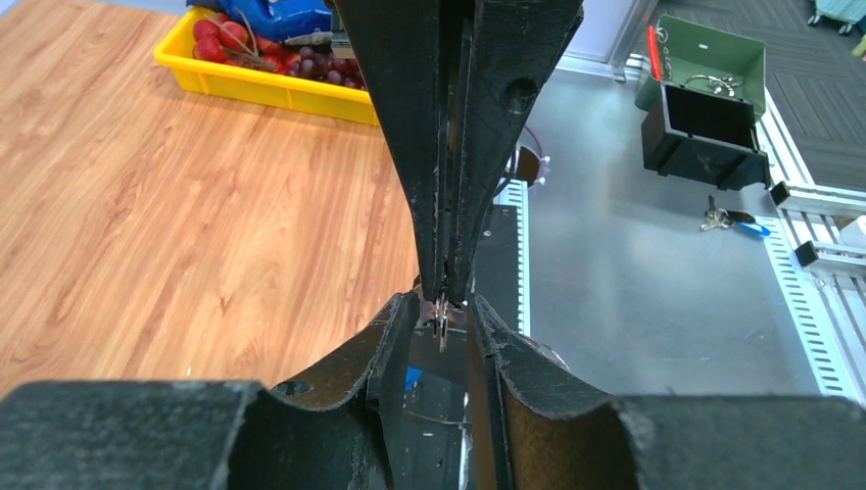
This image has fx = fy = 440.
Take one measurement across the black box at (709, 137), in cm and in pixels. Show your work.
Physical span: about 13.6 cm
Edges: (699, 181), (719, 96)
Apparent span = sqrt((719 - 699)^2 + (181 - 96)^2) = 87 px
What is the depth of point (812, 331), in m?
0.539
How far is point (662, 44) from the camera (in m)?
0.767
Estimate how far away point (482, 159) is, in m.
0.115
